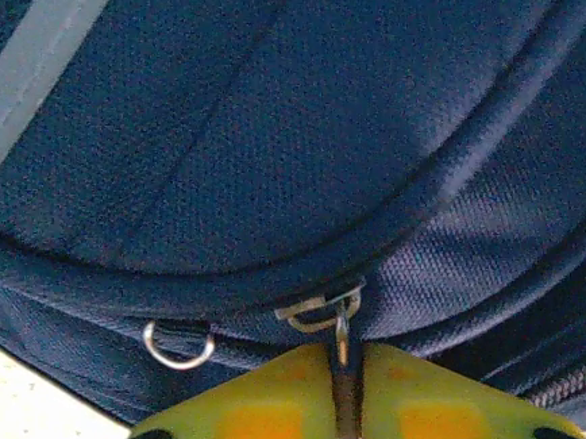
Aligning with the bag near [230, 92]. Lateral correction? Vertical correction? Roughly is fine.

19 millimetres left, 47 millimetres up

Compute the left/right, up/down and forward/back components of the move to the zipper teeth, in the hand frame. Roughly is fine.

43 millimetres right, 15 millimetres down, 10 millimetres forward

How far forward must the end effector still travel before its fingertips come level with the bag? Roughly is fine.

14 millimetres

